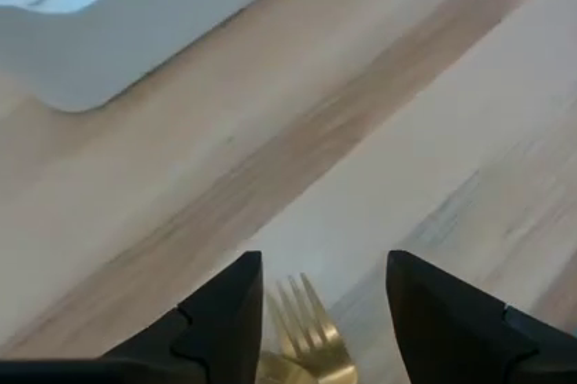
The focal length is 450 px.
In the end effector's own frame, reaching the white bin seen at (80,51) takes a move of 9.3 centimeters to the left, 4.8 centimeters up and 9.1 centimeters forward.
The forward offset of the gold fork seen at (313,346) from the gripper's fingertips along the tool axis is 4.5 centimeters.
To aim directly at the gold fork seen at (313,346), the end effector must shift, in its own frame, down.
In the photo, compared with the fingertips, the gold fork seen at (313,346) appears lower.
